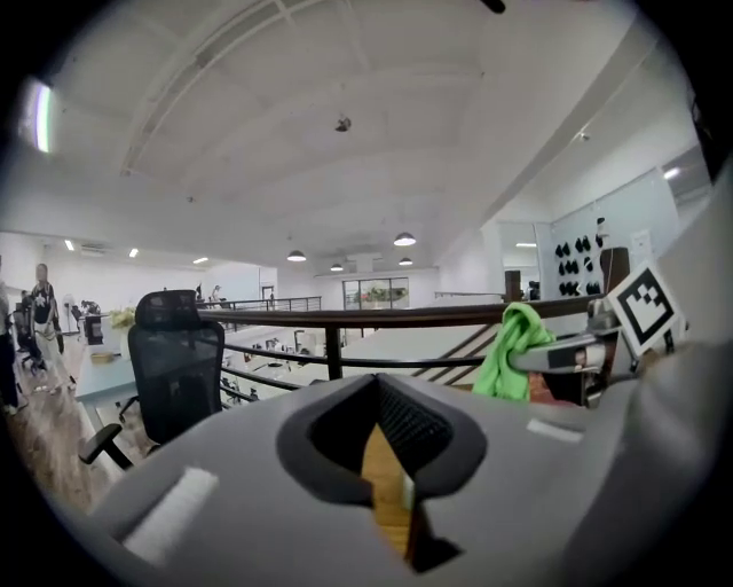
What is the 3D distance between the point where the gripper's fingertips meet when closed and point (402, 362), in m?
0.638

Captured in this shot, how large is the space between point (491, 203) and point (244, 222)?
16.352 ft

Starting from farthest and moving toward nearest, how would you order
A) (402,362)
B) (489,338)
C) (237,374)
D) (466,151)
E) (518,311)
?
(466,151)
(489,338)
(237,374)
(402,362)
(518,311)

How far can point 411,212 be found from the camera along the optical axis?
14.760 feet

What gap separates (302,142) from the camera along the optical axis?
2.138m

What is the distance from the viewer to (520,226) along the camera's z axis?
259.7cm

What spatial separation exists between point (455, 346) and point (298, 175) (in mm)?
3959

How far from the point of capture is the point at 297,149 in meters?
2.255

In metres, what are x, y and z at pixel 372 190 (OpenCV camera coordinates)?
(0.060, -2.284, 3.575)

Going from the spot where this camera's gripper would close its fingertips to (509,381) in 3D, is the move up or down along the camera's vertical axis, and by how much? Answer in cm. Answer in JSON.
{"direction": "down", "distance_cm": 4.9}

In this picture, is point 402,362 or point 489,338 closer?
point 402,362

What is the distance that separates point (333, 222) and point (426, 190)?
106.17 inches

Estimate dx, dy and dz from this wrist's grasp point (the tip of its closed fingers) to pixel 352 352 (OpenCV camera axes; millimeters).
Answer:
(-227, 692, 1908)

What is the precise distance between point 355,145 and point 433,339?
3.210 m

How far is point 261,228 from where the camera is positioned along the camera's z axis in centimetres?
393.6

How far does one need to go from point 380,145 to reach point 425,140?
0.759 metres

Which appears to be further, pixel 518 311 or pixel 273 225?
pixel 273 225

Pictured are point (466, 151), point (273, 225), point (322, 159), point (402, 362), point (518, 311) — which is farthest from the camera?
point (273, 225)

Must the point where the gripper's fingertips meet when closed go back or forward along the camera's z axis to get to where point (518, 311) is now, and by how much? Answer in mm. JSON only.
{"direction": "forward", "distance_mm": 48}

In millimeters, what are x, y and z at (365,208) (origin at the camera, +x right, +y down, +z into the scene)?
(-110, -2169, 4206)

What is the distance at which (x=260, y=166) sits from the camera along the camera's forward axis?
2.424 metres

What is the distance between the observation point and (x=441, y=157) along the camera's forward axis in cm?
260.8

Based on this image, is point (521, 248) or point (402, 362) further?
point (521, 248)

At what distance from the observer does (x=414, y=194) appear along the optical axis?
3736 millimetres

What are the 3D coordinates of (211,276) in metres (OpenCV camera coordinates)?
(-4.362, -0.400, 3.724)

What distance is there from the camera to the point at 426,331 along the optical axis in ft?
6.708

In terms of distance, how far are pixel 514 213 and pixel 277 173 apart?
15.079ft
